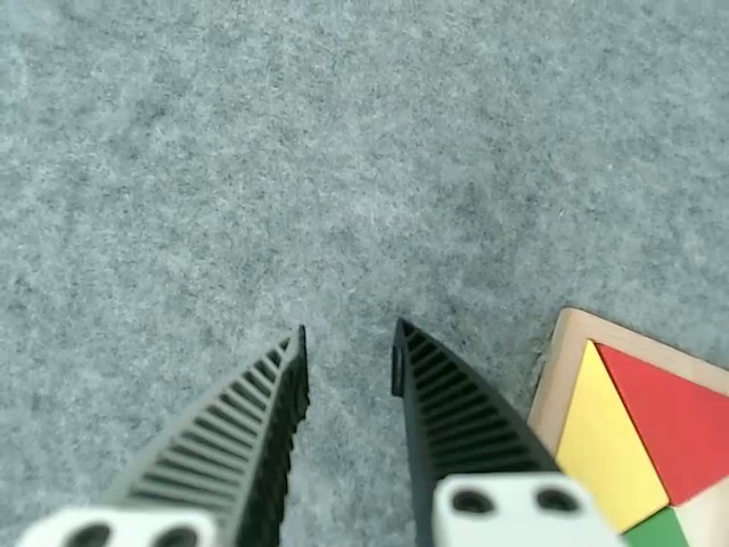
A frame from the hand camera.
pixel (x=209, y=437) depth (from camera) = 3.6 in.
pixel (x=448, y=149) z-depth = 8.6 in.
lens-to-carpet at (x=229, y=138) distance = 8.0 in.
